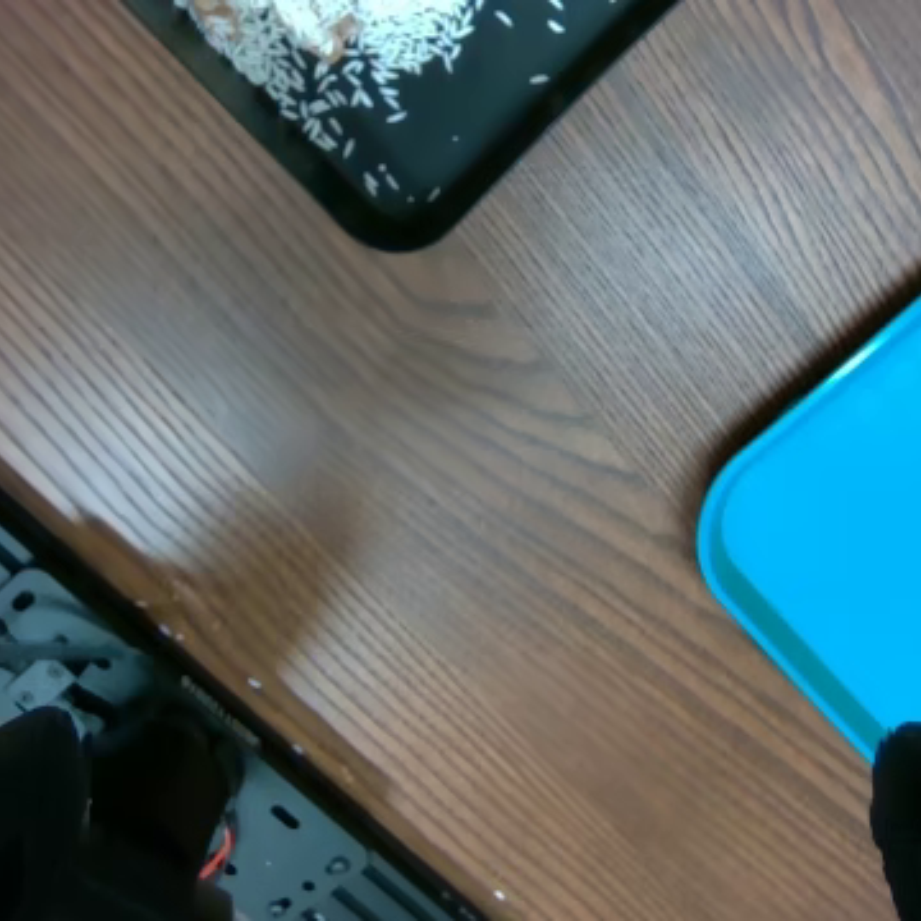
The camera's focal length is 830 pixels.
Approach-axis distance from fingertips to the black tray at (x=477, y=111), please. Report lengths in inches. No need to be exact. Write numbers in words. Ten inches.
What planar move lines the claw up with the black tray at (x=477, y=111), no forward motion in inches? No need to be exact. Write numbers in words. Zero inches to the left / two inches up.
